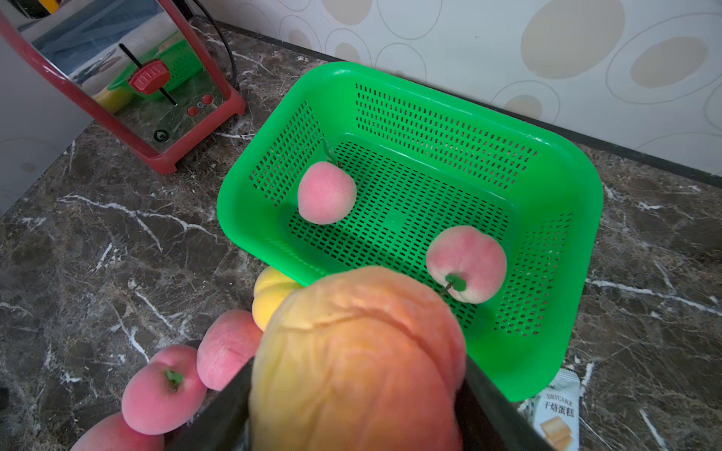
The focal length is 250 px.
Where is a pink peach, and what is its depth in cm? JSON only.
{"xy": [464, 254], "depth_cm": 26.2}
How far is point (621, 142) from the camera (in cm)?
39.2
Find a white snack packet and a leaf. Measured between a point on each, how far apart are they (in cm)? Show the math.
White snack packet: at (555, 404), depth: about 26.6 cm
Leaf: at (455, 279), depth: about 25.9 cm
Gap across the image: about 16.6 cm
Depth gap = 26.6 - 25.9 = 0.7 cm
Total distance = sqrt(gap across the image^2 + depth gap^2) = sqrt(16.6^2 + 0.7^2) = 16.6 cm
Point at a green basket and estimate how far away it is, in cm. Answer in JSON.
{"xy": [445, 163], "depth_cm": 36.8}
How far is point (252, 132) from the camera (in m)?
0.442
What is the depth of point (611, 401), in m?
0.275
